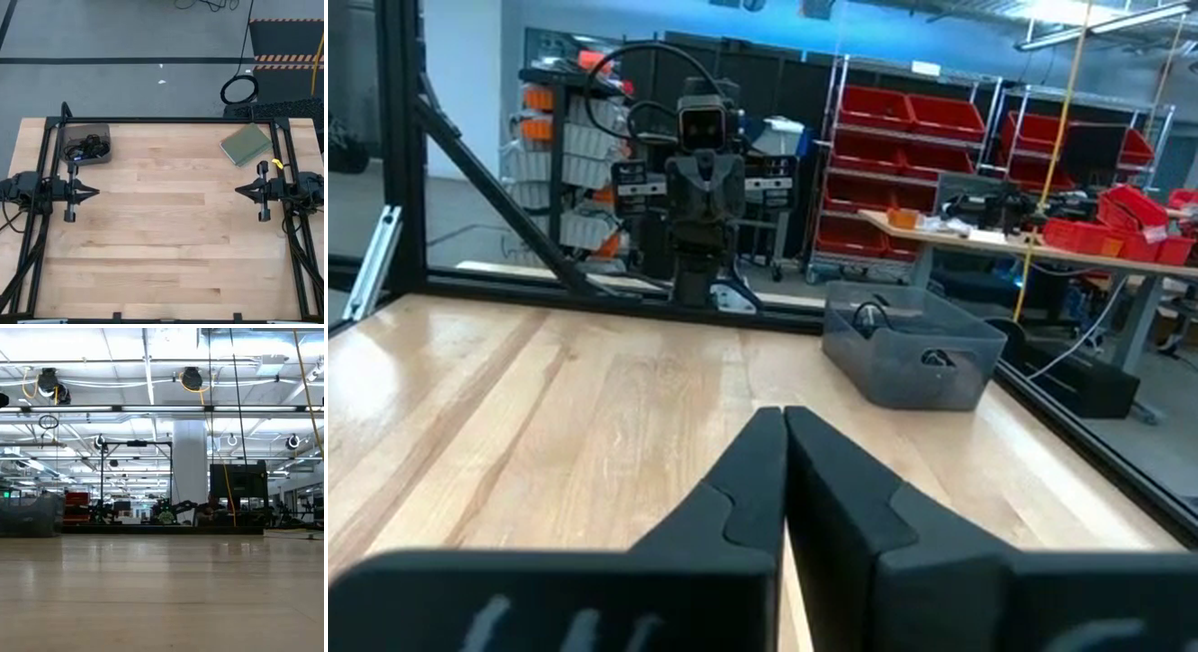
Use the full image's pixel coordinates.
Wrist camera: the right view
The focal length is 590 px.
Input: How far does the spot at 1097,116 lie from the point of view of this shot (m)? Leave out the unit.
Output: 4.43
Input: I'd like the distance from the camera to the tray at 912,349. In m, please. Leave out the unit.
Output: 0.56
Input: How far does the camera sit from the spot at 734,281 (m)? Leave out the unit.
Output: 0.78
Input: Measure the spot at 734,281 to the tray at 912,349, straight line. In m, please. Leave out the unit.
Output: 0.29
Input: Please estimate how far the spot at 1117,56 lies from the spot at 903,113. In m, please. Leave out the unit.
Output: 1.93
Input: Along the viewing direction, how far away is the spot at 1030,81 (m)? Leave out the unit.
Output: 4.50
Input: Depth of the spot at 903,113 from the viewer (m)? Leave out the unit.
Output: 4.08
